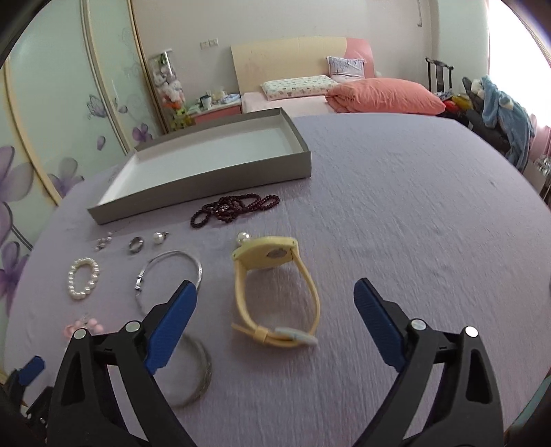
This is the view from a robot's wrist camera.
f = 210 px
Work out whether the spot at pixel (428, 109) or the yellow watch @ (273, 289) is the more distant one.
The spot at pixel (428, 109) is further away.

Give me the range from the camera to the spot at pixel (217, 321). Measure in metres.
About 0.143 metres from the camera.

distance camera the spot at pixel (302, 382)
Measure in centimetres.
It's about 10.6 centimetres away.

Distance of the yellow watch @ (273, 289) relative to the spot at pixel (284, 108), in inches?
The distance is about 59.2 inches.

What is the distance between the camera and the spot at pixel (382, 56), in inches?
65.8 inches from the camera.

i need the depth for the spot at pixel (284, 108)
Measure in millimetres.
I'd say 1374 millimetres.

